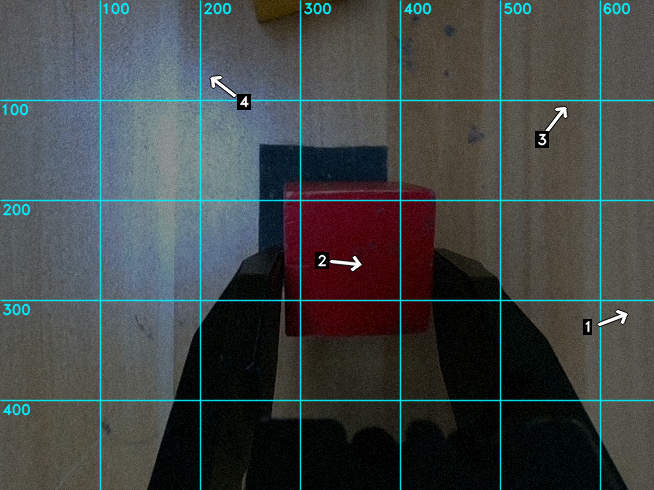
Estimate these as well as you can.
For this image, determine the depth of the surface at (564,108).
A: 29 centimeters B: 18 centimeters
B
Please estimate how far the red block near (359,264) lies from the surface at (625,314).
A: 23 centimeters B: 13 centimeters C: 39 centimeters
B
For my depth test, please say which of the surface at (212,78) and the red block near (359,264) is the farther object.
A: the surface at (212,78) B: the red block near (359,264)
A
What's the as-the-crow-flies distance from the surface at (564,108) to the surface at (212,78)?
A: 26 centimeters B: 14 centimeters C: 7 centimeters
B
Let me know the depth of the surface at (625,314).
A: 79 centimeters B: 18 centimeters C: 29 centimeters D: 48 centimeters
B
